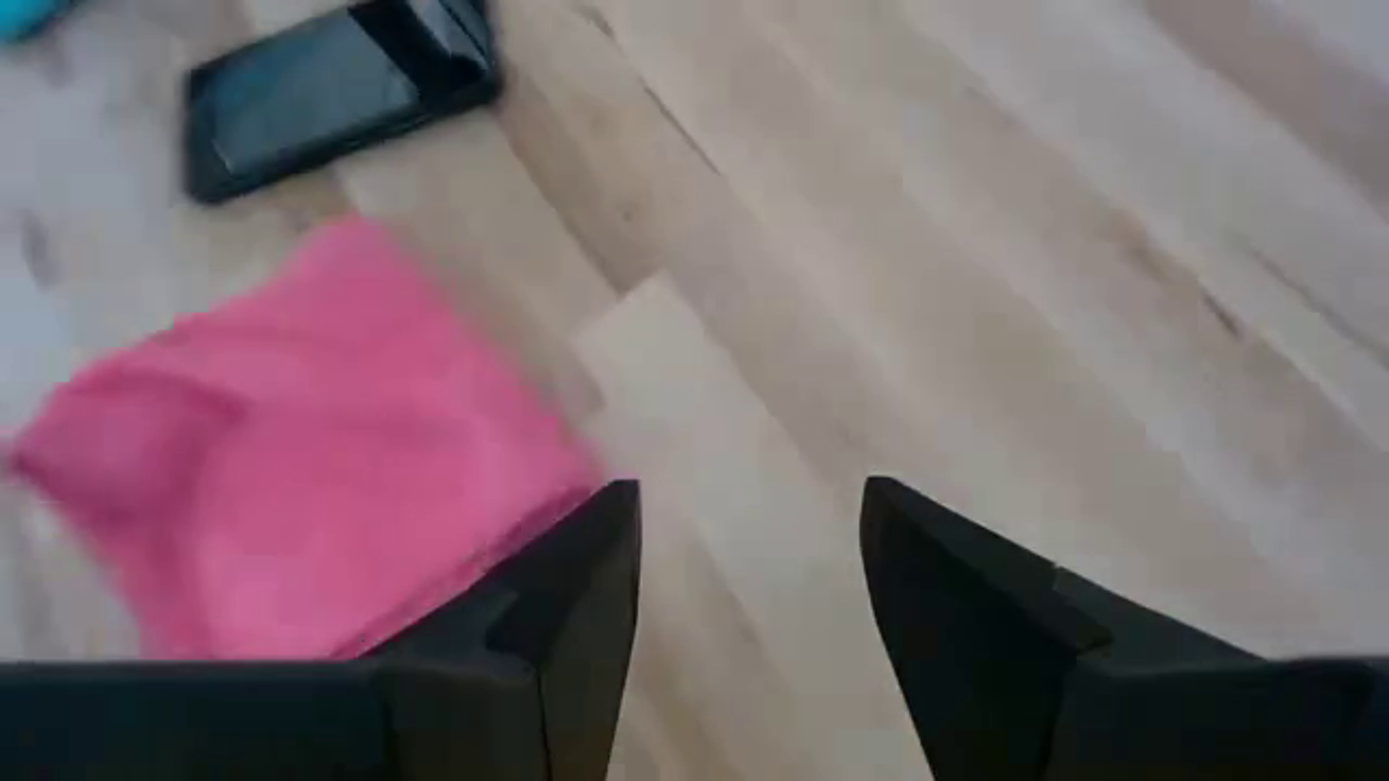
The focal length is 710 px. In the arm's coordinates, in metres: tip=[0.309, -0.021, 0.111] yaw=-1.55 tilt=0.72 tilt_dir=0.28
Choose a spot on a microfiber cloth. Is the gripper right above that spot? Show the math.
Microfiber cloth: pixel (300, 463)
Where the gripper would land: (810, 576)
Gap right in the picture: about -0.168 m
Gap up in the picture: about 0.039 m
Picture right, in the arm's axes = (cos(yaw), sin(yaw)) = (cos(-1.55), sin(-1.55)) = (0.021, -1.000)
Picture up, in the arm's axes = (-sin(yaw), cos(yaw)) = (1.000, 0.021)
Move = gap right * picture right + gap up * picture up = -0.168 * (0.021, -1.000) + 0.039 * (1.000, 0.021) = (0.035, 0.169) m
Goal = tip + move = (0.309, -0.021) + (0.035, 0.169) = (0.344, 0.148) m
Length of the move = sqrt(0.035^2 + 0.169^2) = 0.173 m
Lined up (within 0.02 m)? 0.173 >= 0.02, so no
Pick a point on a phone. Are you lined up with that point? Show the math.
Phone: pixel (383, 66)
Where the gripper would land: (810, 576)
Gap right in the picture: about -0.171 m
Gap up in the picture: about 0.217 m
Picture right, in the arm's axes = (cos(yaw), sin(yaw)) = (cos(-1.55), sin(-1.55)) = (0.021, -1.000)
Picture up, in the arm's axes = (-sin(yaw), cos(yaw)) = (1.000, 0.021)
Move = gap right * picture right + gap up * picture up = -0.171 * (0.021, -1.000) + 0.217 * (1.000, 0.021) = (0.213, 0.176) m
Goal = tip + move = (0.309, -0.021) + (0.213, 0.176) = (0.522, 0.155) m
Length of the move = sqrt(0.213^2 + 0.176^2) = 0.276 m
Lined up (within 0.02 m)? 0.276 >= 0.02, so no
